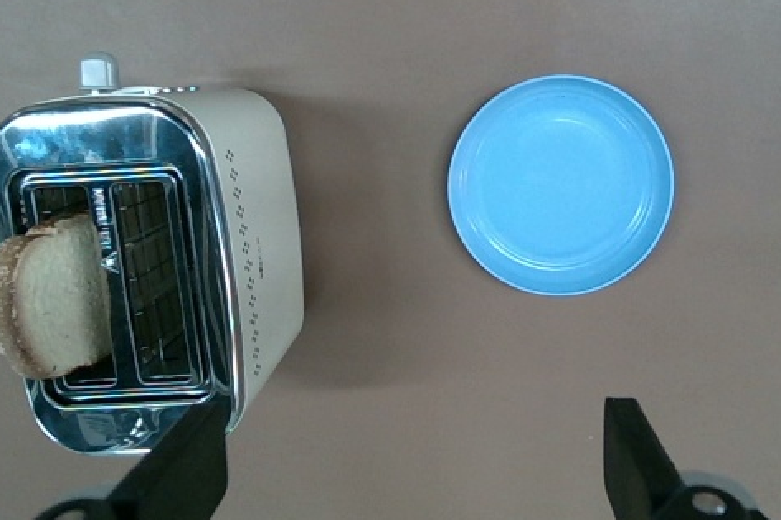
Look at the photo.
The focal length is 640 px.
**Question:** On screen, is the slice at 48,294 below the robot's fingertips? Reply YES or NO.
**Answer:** NO

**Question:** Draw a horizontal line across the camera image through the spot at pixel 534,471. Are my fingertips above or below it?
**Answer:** Above

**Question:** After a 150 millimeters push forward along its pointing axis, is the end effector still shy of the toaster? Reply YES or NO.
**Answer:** YES

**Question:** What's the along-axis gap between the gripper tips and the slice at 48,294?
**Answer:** 230 millimeters

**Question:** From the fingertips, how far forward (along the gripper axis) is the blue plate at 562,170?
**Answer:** 417 millimeters

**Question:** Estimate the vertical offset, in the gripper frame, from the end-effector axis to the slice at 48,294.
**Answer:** 36 millimeters down

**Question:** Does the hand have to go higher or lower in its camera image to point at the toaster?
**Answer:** Up

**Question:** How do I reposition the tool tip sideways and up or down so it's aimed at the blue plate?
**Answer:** 102 millimeters to the right and 25 millimeters up

